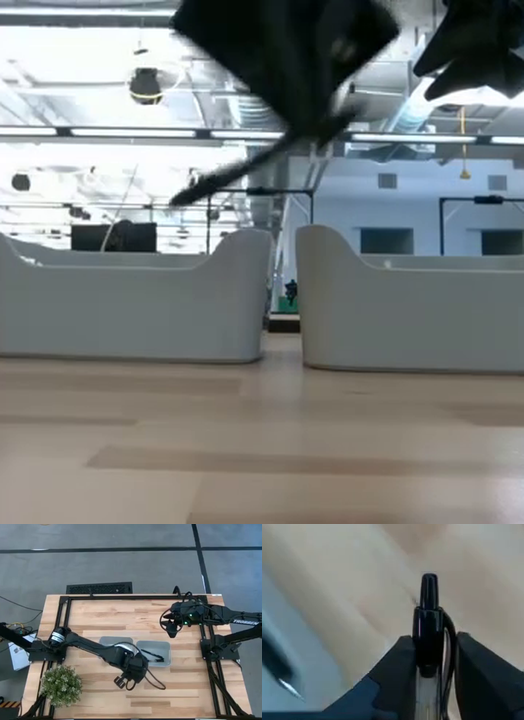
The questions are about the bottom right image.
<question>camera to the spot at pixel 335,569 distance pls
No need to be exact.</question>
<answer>209mm</answer>
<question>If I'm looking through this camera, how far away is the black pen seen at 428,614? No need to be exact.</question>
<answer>101mm</answer>
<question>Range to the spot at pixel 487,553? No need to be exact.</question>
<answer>196mm</answer>
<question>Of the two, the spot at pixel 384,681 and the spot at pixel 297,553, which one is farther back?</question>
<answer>the spot at pixel 297,553</answer>
